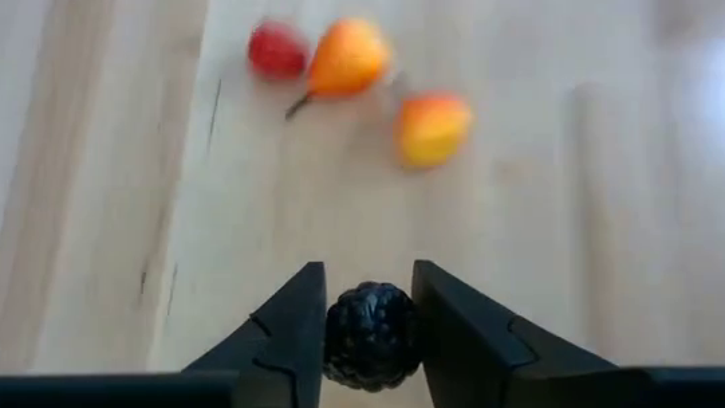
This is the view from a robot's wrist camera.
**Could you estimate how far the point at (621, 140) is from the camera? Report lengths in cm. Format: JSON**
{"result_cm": 21.5}

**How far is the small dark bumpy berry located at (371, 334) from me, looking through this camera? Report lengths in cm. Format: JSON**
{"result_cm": 9.1}

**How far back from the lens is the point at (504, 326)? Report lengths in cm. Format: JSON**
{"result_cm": 7.3}

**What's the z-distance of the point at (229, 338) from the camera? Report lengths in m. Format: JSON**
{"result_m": 0.067}

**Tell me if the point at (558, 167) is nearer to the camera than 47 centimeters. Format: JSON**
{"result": true}

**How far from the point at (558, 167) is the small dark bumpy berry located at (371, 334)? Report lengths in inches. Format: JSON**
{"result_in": 6.0}

